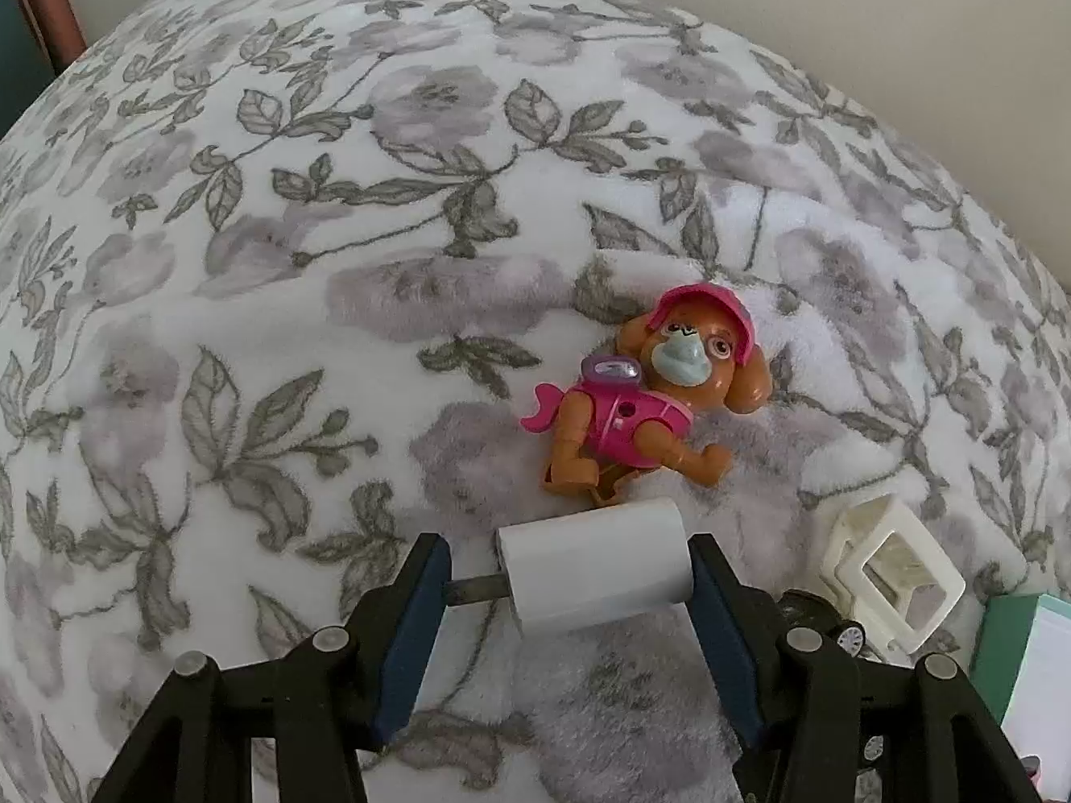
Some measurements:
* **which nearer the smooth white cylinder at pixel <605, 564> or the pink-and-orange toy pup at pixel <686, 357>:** the smooth white cylinder
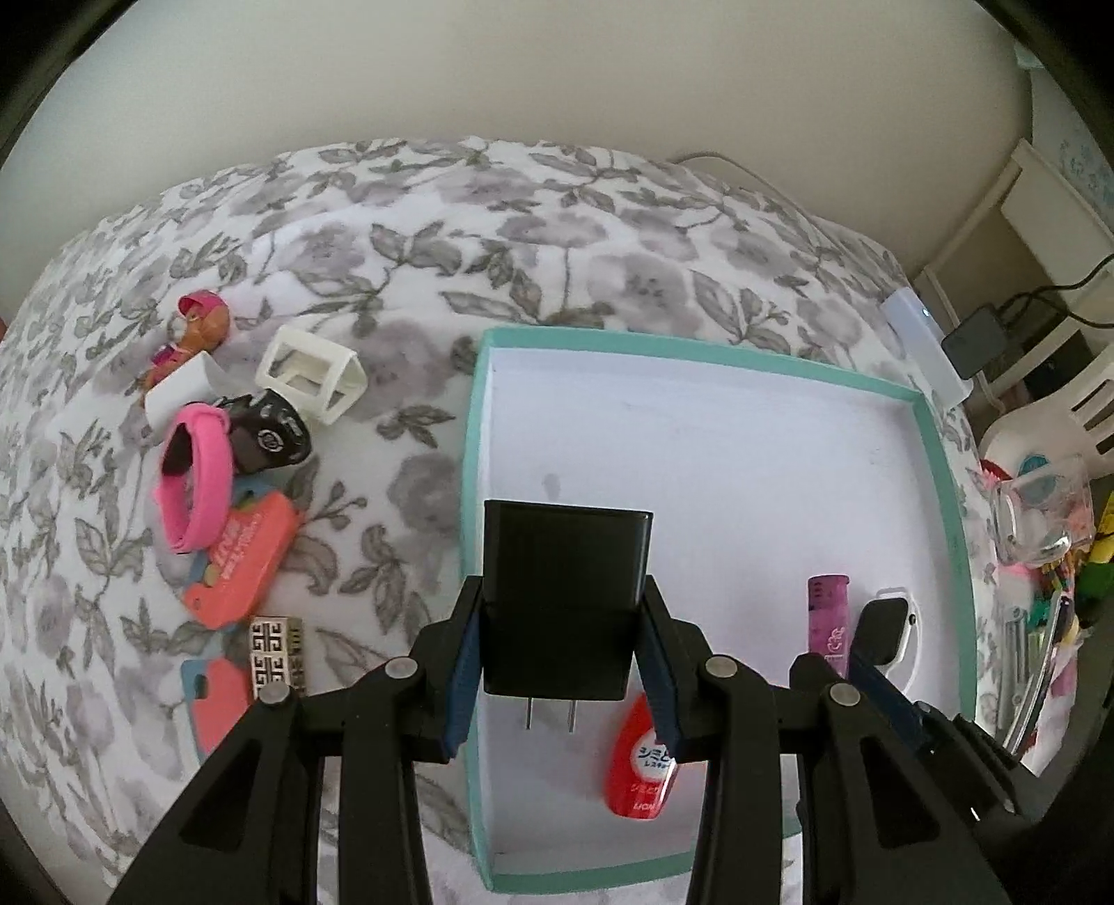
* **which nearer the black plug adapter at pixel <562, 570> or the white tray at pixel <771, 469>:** the black plug adapter
